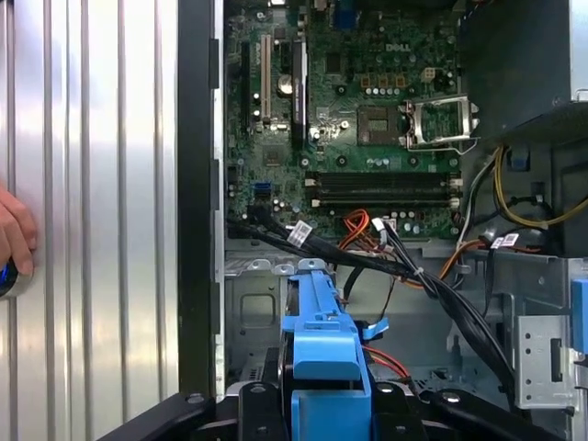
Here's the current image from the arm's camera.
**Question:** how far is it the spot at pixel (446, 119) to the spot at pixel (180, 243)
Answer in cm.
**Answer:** 30.9

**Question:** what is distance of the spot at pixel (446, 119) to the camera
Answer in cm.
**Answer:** 38.5

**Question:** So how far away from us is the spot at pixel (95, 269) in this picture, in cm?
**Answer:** 39.3

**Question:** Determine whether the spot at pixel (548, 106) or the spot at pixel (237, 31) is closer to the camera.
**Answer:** spot at pixel (548, 106)

